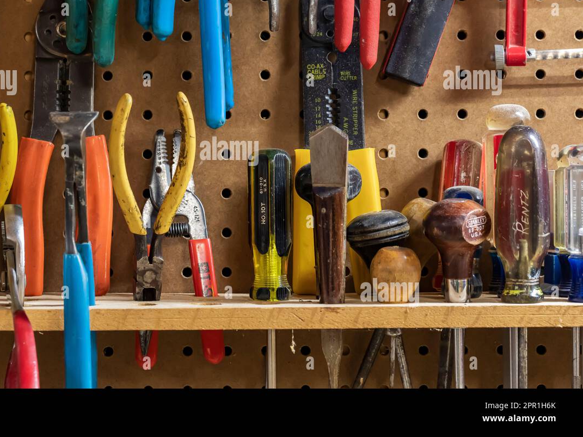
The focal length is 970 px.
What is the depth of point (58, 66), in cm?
64.8
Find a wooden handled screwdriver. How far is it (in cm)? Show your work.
Pixel: (330, 229)
Opposite edges: (330, 125), (334, 386)
Apparent size = √((334 - 330)² + (386 - 125)²) = 261 px
True size ≈ 15.3 cm
Depth = focal length · true size / apparent size = 970 · 15.3 / 261 = 56.9 cm
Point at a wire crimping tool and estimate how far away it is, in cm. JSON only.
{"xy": [38, 147], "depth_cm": 62.2}
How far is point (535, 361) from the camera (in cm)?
66.5
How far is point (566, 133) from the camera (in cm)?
67.0
